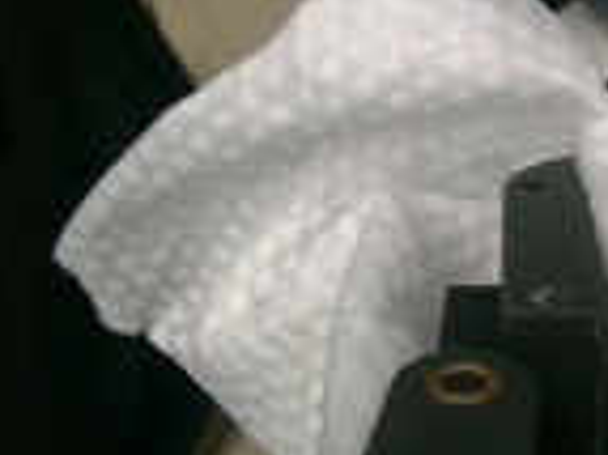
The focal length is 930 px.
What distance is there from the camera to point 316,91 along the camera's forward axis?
11.1 cm

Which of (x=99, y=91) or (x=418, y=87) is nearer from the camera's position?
(x=418, y=87)

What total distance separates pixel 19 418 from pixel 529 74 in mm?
250

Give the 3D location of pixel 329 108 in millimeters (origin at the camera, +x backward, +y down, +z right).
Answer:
(-112, -14, 3)

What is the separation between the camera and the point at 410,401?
68 mm

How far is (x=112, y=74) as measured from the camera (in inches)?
13.66

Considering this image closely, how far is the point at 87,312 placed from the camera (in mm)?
325

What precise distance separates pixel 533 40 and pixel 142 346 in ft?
0.817

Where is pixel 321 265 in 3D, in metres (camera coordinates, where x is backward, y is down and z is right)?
(-0.117, 0.005, 0.003)

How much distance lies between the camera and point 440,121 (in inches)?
4.45

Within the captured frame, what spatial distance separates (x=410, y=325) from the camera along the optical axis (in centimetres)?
9.7

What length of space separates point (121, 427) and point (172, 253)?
8.06 inches

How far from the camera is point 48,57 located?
0.340 metres

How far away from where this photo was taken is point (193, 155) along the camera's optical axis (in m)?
0.126

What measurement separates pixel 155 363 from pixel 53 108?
0.304ft

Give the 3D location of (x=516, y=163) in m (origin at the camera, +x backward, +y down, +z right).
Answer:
(-0.116, -0.008, 0.027)

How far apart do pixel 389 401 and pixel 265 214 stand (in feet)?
0.202

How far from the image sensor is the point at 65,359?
322 mm

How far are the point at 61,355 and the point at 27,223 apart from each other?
1.71 inches
